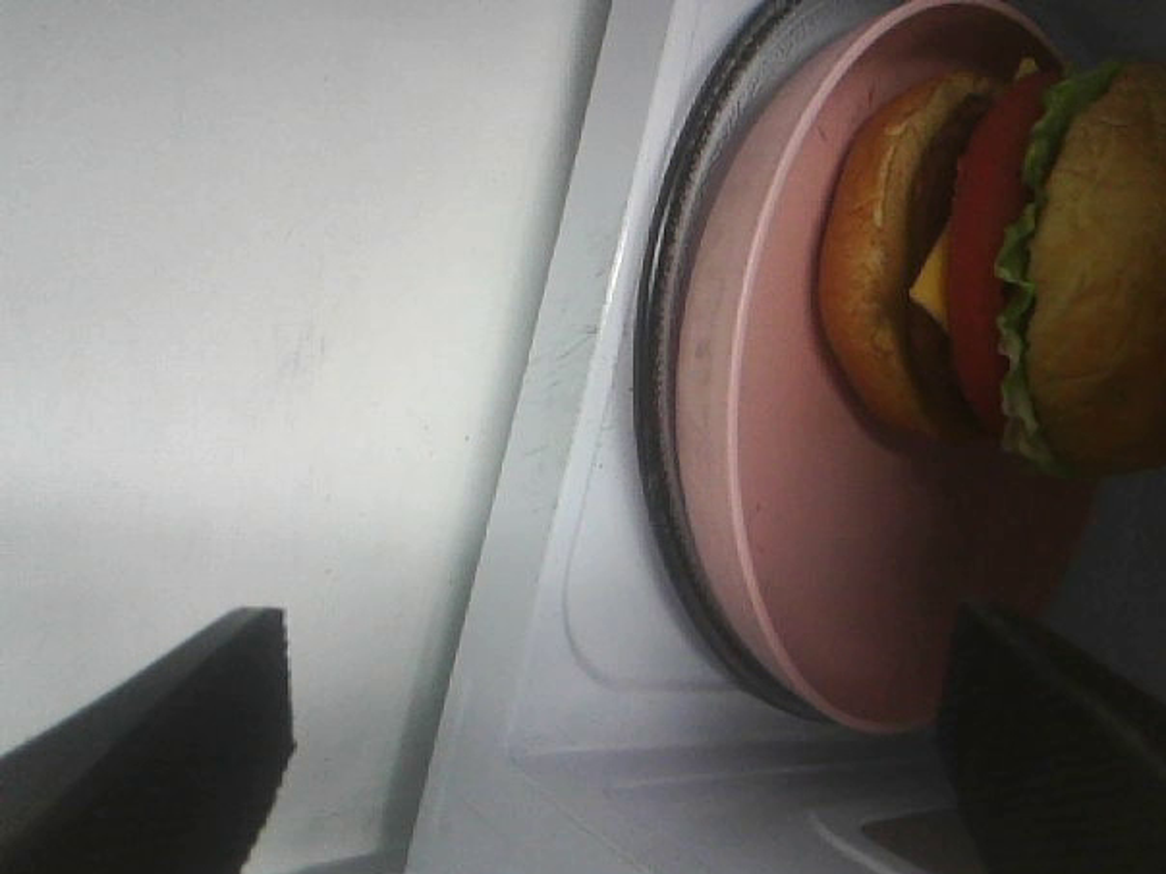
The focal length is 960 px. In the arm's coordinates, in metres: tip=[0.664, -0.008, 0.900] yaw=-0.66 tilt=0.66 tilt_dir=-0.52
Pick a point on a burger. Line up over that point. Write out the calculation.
Burger: pixel (1027, 251)
Where the gripper would land: (226, 416)
Gap right in the picture ≈ 0.161 m
Gap up in the picture ≈ 0.040 m
Picture right, in the arm's axes = (cos(yaw), sin(yaw)) = (cos(-0.66), sin(-0.66)) = (0.790, -0.613)
Picture up, in the arm's axes = (-sin(yaw), cos(yaw)) = (0.613, 0.790)
Move = gap right · picture right + gap up · picture up = 0.161 · (0.790, -0.613) + 0.040 · (0.613, 0.790) = (0.152, -0.067) m
Target = tip + move = (0.664, -0.008) + (0.152, -0.067) = (0.816, -0.075) m
Distance to move = √(0.152² + (-0.067)²) = 0.166 m
Lined up to begin with (within 0.02 m)? 0.166 ≥ 0.02, so no
